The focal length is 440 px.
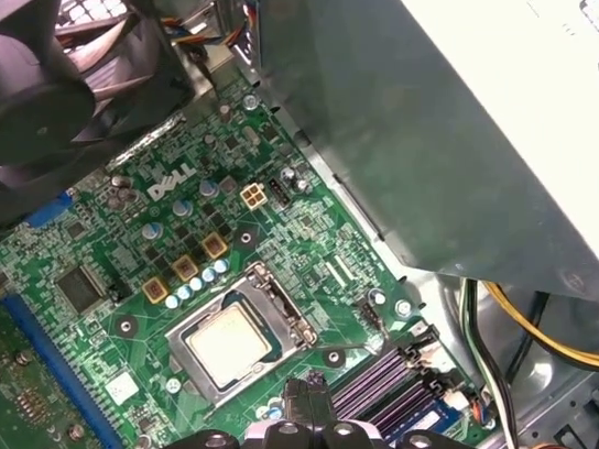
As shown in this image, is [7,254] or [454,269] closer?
[454,269]

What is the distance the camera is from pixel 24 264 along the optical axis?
0.706 ft

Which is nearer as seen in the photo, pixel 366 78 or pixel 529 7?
pixel 529 7

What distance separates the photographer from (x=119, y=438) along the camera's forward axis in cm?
21.3

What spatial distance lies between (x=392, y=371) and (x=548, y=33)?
0.176 metres

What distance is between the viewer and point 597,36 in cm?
9.0

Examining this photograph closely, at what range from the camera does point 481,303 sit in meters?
0.242

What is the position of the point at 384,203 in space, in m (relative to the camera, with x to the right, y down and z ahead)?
(0.037, -0.010, 0.193)

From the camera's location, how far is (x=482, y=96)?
3.47 inches

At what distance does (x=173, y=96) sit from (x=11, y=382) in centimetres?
13.6

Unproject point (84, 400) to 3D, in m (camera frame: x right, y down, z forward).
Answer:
(-0.105, 0.086, 0.207)

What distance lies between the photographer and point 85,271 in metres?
0.216

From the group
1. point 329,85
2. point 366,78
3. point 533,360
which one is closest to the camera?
point 366,78

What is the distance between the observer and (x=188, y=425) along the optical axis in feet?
0.715

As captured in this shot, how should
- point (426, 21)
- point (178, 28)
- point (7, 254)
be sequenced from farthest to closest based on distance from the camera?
point (7, 254) > point (178, 28) > point (426, 21)

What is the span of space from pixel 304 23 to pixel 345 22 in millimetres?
28

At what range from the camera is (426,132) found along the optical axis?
116mm

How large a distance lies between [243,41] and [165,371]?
173mm

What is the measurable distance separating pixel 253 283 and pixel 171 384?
6.5 cm

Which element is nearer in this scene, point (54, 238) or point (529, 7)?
point (529, 7)

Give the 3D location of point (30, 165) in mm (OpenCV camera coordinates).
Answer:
(-98, -22, 153)

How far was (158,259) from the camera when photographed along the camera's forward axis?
0.724 ft

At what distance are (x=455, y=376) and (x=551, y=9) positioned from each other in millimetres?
170
